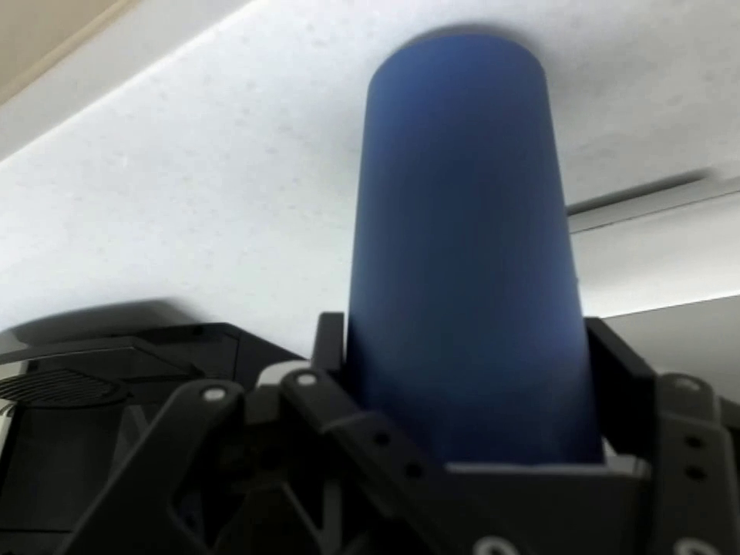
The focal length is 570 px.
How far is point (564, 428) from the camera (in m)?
0.119
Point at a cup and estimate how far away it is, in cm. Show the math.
Location: (458, 216)
Edges: (351, 273), (569, 241)
Size in pixels = sqrt((569 - 351)^2 + (273 - 241)^2) = 220 px
Physical size ≈ 5.6 cm
Distance from the camera = focal length * physical size / size in pixels = 570 * 5.6 / 220 = 14.5 cm
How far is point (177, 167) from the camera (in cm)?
23.9
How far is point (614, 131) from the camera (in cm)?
21.1
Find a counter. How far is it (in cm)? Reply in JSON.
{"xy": [209, 178], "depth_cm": 24.4}
